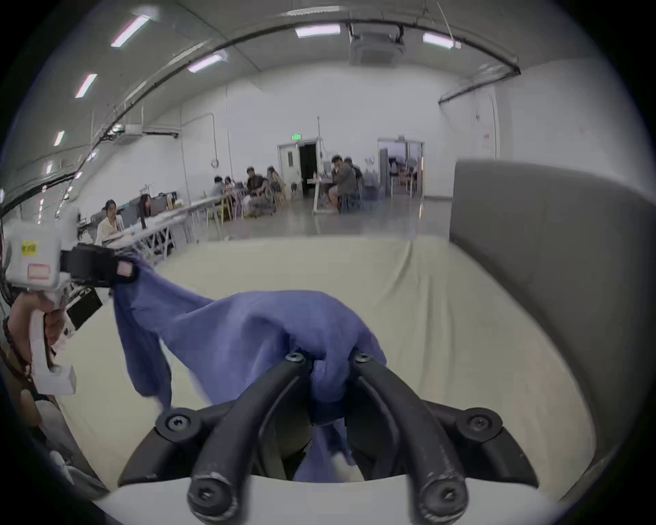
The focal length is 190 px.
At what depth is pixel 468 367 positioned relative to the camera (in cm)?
34.1

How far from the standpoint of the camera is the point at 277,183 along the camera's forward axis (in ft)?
15.599

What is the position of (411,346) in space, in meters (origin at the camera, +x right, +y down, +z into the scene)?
(0.212, 0.212, 0.437)

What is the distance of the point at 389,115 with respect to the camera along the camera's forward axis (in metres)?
5.225

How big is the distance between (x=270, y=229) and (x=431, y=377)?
3.525 meters

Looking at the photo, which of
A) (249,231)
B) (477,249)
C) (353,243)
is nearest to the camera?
(477,249)

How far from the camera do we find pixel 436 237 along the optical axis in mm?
1140

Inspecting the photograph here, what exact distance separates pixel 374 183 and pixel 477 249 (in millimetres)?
5725

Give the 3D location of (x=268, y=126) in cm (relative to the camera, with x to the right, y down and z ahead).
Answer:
(-214.3, -485.8, 564.8)

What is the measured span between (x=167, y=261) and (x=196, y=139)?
8.128m

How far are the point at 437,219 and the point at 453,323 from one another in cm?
399.8

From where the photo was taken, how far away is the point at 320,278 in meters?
0.775

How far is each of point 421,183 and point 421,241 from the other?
6492mm

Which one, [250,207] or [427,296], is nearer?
[427,296]

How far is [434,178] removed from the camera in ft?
19.855

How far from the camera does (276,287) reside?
728 millimetres

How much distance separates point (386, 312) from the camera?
565mm

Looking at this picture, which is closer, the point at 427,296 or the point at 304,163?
the point at 427,296

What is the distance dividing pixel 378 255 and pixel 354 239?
0.266m

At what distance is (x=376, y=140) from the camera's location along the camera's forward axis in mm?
5701

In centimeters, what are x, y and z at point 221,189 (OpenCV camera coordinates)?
(-266.2, -182.3, 418.1)

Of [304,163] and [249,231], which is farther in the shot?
[304,163]

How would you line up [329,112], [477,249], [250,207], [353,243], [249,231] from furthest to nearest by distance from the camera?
1. [329,112]
2. [250,207]
3. [249,231]
4. [353,243]
5. [477,249]
